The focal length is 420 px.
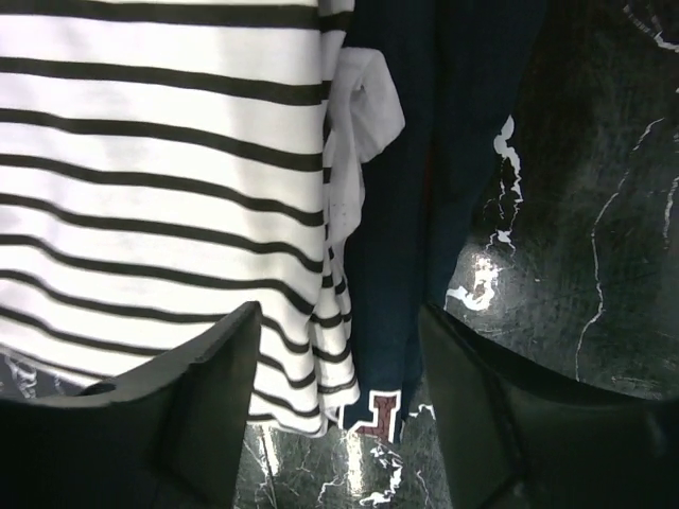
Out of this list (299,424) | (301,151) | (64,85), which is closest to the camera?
(301,151)

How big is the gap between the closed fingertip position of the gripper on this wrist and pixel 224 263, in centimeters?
4.9

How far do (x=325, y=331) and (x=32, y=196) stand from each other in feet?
0.440

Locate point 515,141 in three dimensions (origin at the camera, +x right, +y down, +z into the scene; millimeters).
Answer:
(64, -44, 155)

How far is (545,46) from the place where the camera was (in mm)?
140

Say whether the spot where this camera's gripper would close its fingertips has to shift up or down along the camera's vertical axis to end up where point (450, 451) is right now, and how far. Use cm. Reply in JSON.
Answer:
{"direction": "down", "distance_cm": 3.3}

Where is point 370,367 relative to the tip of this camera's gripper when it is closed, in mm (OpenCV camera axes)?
(14, 29, 36)

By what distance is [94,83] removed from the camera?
139 millimetres

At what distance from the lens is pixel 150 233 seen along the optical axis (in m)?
0.163

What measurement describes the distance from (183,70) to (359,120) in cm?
5.7

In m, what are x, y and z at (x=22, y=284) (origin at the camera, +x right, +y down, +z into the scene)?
(-0.146, 0.012, 0.186)

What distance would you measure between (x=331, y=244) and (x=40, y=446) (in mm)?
108

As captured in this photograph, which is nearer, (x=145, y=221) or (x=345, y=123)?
(x=345, y=123)

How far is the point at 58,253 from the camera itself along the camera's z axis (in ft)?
0.584

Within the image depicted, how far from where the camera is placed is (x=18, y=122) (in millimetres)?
156

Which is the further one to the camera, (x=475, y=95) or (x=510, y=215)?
(x=510, y=215)

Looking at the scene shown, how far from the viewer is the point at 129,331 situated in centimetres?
18.1

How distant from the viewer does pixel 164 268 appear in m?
0.167

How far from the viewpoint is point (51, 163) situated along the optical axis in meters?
0.160

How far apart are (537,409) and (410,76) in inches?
4.27

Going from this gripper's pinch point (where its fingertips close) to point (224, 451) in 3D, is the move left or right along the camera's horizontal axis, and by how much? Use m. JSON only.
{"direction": "left", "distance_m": 0.029}

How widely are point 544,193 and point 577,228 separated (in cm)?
1.9

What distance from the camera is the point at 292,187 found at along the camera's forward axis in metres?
0.130

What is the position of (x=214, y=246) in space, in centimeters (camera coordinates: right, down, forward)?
(-4.9, -0.5, 15.7)

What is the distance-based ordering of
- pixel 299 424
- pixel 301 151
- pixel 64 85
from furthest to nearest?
1. pixel 299 424
2. pixel 64 85
3. pixel 301 151

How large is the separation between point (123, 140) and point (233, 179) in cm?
4.6

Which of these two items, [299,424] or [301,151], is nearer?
[301,151]
